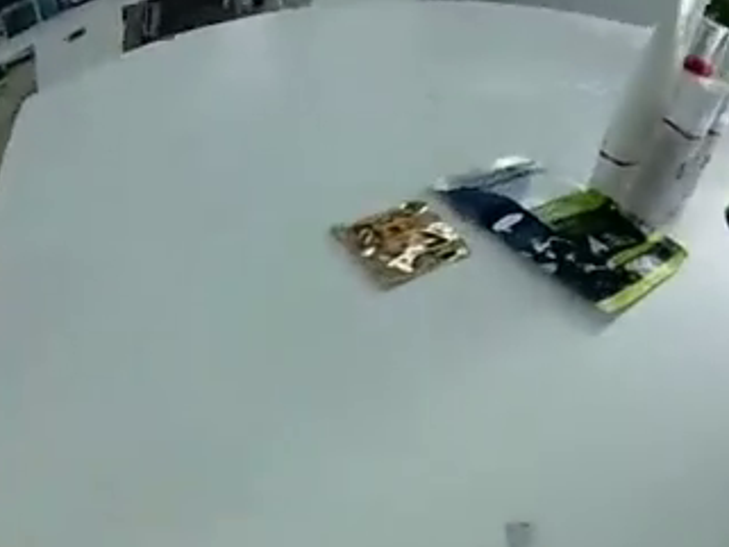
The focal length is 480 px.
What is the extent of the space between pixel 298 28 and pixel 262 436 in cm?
71.7

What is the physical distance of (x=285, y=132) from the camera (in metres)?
0.402

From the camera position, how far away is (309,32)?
0.693 meters

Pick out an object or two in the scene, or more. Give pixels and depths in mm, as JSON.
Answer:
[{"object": "green packet", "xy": [571, 241], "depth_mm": 285}]

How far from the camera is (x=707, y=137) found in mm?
292

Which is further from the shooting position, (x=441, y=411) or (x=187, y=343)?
(x=187, y=343)

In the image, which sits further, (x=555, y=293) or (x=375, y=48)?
(x=375, y=48)

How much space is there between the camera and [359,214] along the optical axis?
0.307 meters

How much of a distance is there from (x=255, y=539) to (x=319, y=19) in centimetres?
83.5

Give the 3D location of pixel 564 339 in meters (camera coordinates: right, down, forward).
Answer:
(0.102, 0.032, 0.230)

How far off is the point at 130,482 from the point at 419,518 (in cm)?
12.6

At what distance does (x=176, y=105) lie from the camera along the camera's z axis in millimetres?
477

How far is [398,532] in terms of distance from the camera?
0.521 ft

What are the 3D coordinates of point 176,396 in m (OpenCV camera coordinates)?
(-0.090, 0.049, 0.208)

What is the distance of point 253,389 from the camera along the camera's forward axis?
20.9 centimetres

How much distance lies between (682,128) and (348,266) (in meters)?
0.241

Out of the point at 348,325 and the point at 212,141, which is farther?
the point at 212,141

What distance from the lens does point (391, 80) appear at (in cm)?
51.0
